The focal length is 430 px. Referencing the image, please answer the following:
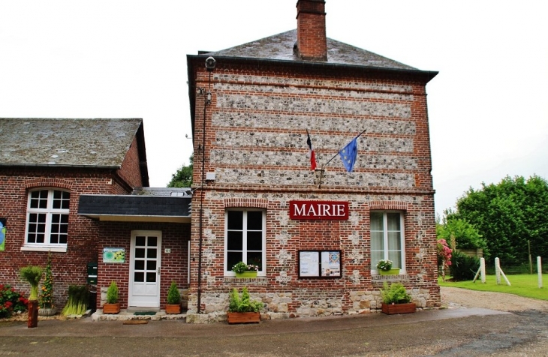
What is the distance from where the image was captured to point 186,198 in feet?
38.5

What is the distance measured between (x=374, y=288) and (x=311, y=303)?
1813 millimetres

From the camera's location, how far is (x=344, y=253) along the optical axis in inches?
464

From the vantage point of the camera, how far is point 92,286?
42.2ft

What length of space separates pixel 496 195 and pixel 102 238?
2860cm

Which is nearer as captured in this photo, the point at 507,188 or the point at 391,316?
the point at 391,316

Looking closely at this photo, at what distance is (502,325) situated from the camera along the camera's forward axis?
988cm

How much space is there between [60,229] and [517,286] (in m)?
17.1

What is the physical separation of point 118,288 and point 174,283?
1.75 metres

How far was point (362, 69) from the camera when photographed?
1243cm

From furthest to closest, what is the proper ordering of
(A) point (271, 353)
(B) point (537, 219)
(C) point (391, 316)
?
(B) point (537, 219) → (C) point (391, 316) → (A) point (271, 353)

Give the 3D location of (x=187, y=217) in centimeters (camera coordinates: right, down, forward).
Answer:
(-234, 106, 1166)

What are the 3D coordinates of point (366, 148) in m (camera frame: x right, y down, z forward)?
(2.64, -0.86, 12.31)

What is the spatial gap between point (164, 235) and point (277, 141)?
14.0 feet

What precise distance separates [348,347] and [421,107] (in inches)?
301

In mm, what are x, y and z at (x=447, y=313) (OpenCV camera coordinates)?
(4507, 3530, 11281)

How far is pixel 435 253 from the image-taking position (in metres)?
12.2

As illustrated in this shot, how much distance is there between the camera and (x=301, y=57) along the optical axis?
41.5 ft

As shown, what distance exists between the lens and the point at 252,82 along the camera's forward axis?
12141 mm

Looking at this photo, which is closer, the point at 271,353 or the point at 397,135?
the point at 271,353

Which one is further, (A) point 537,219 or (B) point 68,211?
(A) point 537,219

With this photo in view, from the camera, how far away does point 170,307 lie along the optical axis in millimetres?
11469

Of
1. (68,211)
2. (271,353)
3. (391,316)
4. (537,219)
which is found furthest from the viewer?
(537,219)
